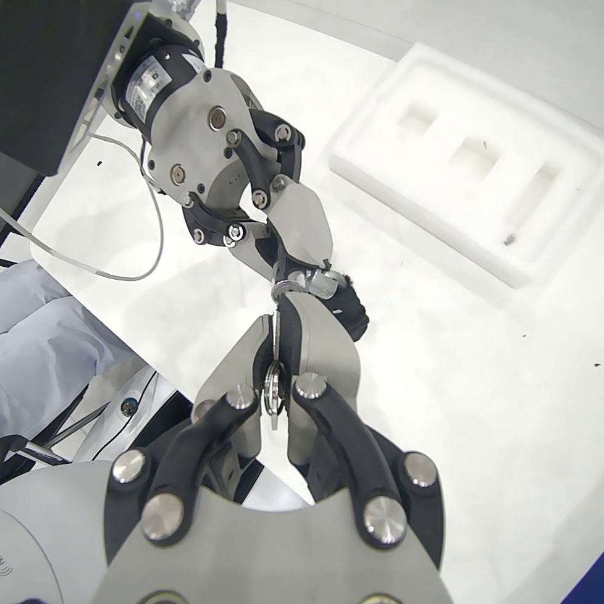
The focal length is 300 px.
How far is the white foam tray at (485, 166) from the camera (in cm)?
37.4
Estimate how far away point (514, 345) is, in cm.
35.3
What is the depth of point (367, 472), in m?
0.065
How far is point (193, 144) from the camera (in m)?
0.168
